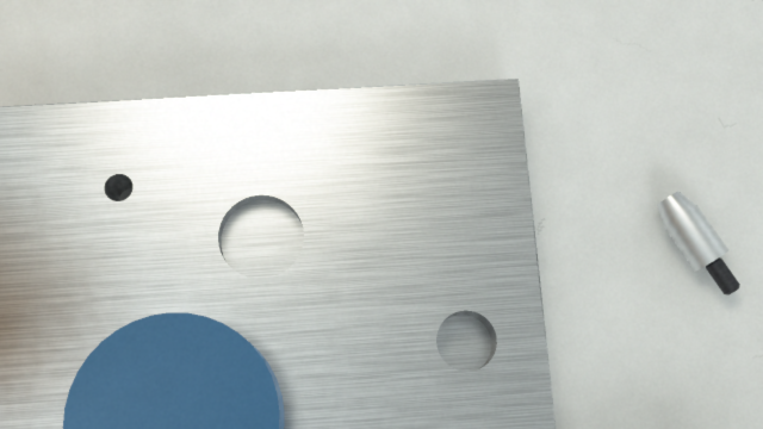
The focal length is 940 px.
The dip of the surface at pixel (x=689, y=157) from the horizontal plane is 0 deg.
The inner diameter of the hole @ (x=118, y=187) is 0.8 cm.
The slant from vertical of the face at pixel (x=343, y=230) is 90 deg.
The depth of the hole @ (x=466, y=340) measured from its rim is 1.0 cm.
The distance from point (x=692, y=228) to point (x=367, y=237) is 9.7 cm.
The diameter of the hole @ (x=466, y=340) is 1.7 cm.
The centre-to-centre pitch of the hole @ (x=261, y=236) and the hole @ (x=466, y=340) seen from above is 6.6 cm.
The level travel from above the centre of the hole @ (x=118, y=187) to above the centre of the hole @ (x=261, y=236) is 4.4 cm.
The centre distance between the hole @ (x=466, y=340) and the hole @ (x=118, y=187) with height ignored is 10.9 cm.
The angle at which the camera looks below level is 77 deg.
